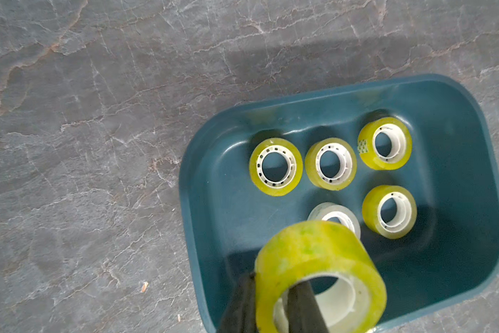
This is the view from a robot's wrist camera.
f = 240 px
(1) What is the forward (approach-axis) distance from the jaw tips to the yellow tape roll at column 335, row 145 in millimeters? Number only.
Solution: 146
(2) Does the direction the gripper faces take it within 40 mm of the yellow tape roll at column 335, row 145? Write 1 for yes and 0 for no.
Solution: 0
